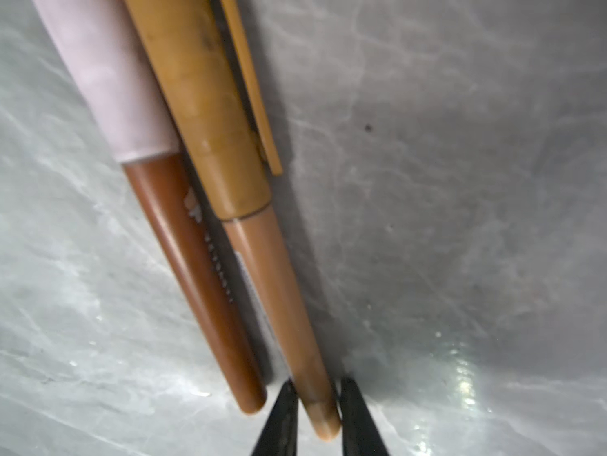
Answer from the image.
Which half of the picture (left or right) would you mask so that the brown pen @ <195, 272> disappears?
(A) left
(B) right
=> (A)
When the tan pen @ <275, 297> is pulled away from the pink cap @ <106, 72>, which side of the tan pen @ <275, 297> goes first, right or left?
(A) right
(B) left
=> (A)
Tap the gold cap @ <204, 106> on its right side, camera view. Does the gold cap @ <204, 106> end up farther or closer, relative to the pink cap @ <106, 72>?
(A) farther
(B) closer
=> (B)
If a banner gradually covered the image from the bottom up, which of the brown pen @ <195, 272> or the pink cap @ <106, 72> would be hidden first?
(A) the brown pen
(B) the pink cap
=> (A)
